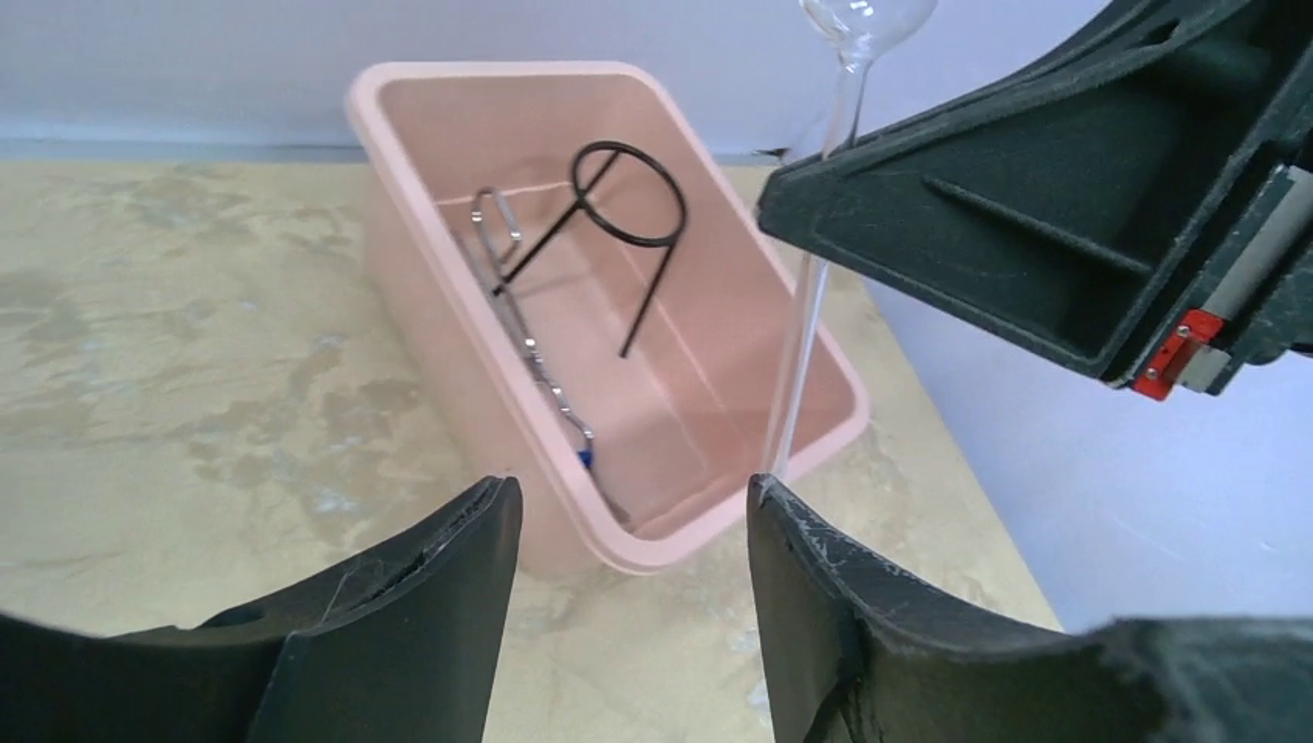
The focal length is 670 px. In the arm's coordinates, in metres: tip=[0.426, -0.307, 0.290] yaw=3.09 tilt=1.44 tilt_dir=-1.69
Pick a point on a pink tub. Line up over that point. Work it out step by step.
Pink tub: pixel (466, 124)
Spot straight below the gripper: (400, 680)
Offset right in the picture ≈ -0.048 m (as if seen from straight overhead; perspective puts the point's pixel right of the landing spot)
Offset up in the picture ≈ 0.285 m
Picture right, in the arm's axes = (cos(yaw), sin(yaw)) = (cos(3.09), sin(3.09)) = (-0.999, 0.052)
Picture up, in the arm's axes = (-sin(yaw), cos(yaw)) = (-0.052, -0.999)
Move = offset right * picture right + offset up * picture up = -0.048 * (-0.999, 0.052) + 0.285 * (-0.052, -0.999) = (0.033, -0.287) m
Goal = tip + move = (0.426, -0.307) + (0.033, -0.287) = (0.459, -0.594) m
Length of the move = sqrt(0.033^2 + (-0.287)^2) = 0.289 m
Lined up to begin with (within 0.02 m)? 0.289 >= 0.02, so no
